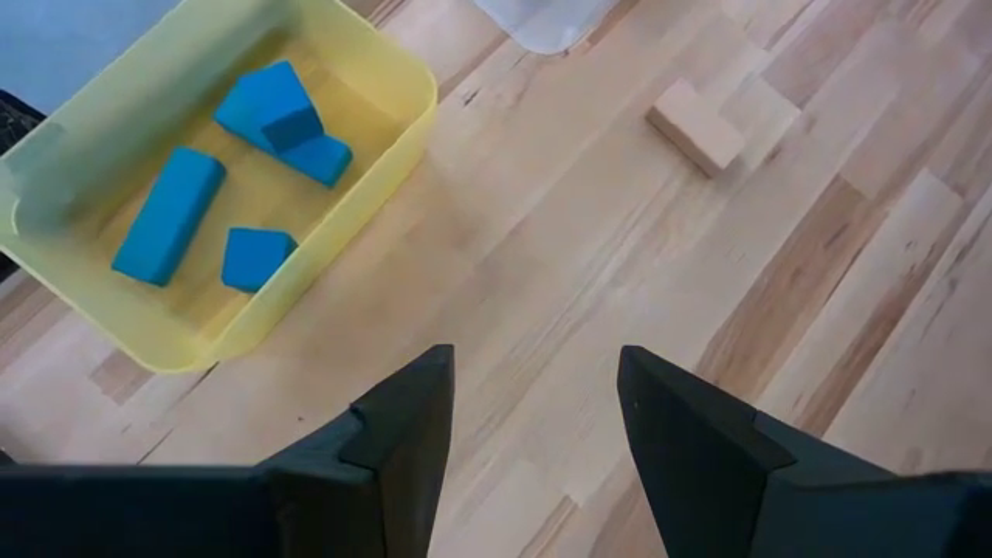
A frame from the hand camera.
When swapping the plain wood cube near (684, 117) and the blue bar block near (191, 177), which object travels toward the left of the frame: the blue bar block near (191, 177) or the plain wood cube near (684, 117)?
The plain wood cube.

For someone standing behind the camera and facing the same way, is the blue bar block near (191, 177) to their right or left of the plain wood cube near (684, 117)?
Left.

